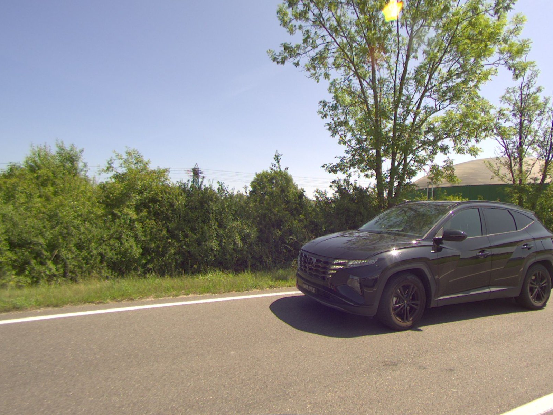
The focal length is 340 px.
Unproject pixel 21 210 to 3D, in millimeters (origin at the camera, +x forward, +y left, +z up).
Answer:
(7196, 5236, -62)

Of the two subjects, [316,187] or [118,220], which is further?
[316,187]

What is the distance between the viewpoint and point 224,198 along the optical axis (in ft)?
29.8

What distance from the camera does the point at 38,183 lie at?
8314 millimetres

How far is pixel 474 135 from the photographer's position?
10.8m

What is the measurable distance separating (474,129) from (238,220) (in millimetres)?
8057

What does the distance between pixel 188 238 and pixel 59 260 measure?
2487 millimetres

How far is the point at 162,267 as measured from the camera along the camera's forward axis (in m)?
7.64

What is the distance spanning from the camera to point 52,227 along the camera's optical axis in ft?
23.0

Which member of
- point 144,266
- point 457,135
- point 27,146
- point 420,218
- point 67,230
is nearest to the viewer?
point 420,218

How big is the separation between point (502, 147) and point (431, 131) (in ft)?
15.9

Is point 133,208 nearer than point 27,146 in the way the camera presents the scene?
Yes

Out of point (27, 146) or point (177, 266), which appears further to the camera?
point (27, 146)

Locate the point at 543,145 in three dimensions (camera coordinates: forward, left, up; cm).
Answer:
(1313, -1060, 236)

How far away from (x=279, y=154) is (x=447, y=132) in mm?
5874

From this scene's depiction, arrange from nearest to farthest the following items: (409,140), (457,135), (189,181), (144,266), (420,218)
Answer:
(420,218)
(144,266)
(189,181)
(409,140)
(457,135)

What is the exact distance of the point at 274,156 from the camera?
9787mm

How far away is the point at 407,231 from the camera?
594cm

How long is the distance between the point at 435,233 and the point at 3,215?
7.96 metres

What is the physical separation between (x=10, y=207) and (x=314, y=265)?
21.3ft

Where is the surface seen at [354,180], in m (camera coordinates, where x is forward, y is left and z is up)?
(11.38, -2.63, 0.89)

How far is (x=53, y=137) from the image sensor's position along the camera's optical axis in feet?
40.6

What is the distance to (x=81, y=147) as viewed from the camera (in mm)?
12403
